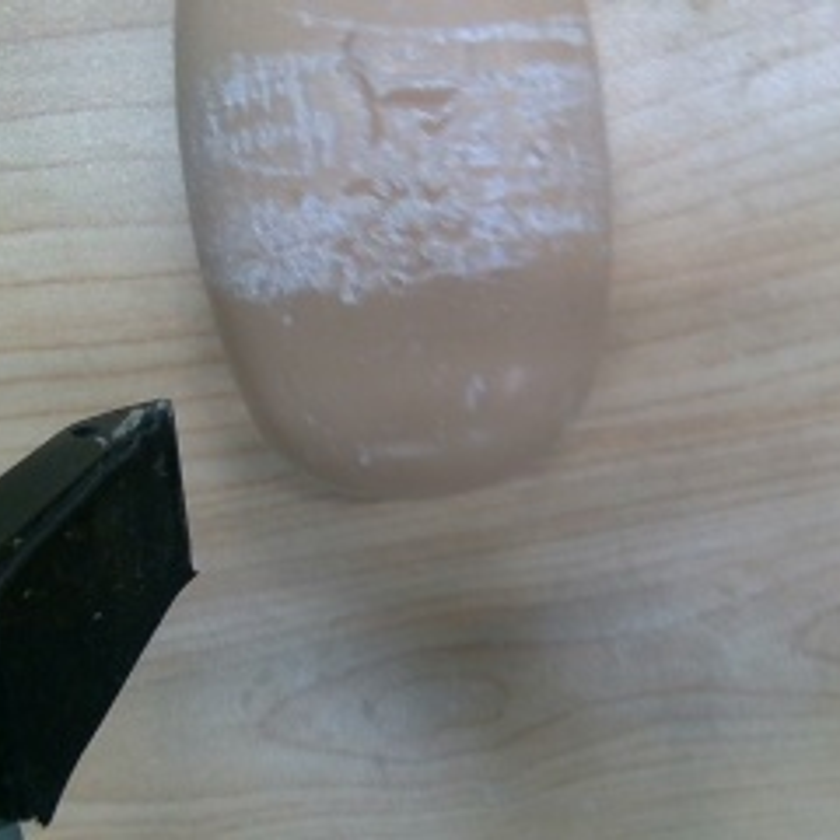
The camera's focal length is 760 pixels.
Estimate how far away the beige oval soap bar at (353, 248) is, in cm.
9.9
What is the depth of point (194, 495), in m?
0.128
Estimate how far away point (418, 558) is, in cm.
13.2
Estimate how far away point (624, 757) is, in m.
0.143
